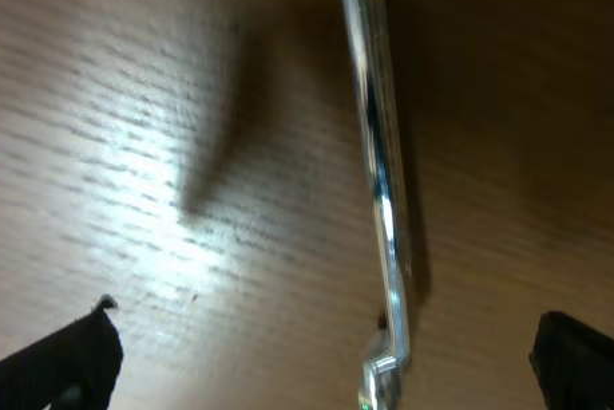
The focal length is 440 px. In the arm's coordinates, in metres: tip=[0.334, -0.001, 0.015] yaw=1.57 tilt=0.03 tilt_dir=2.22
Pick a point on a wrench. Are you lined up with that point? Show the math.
Wrench: at (387, 197)
Where the gripper would land: (319, 271)
Gap right in the picture: about 0.018 m
Gap up in the picture: about 0.023 m
Picture right, in the arm's axes = (cos(yaw), sin(yaw)) = (cos(1.57), sin(1.57)) = (0.001, 1.000)
Picture up, in the arm's axes = (-sin(yaw), cos(yaw)) = (-1.000, 0.001)
Move = gap right * picture right + gap up * picture up = 0.018 * (0.001, 1.000) + 0.023 * (-1.000, 0.001) = (-0.023, 0.018) m
New position = tip + move = (0.334, -0.001) + (-0.023, 0.018) = (0.311, 0.017) m
Length of the move = sqrt((-0.023)^2 + 0.018^2) = 0.029 m
Lined up (within 0.02 m)? 0.029 >= 0.02, so no
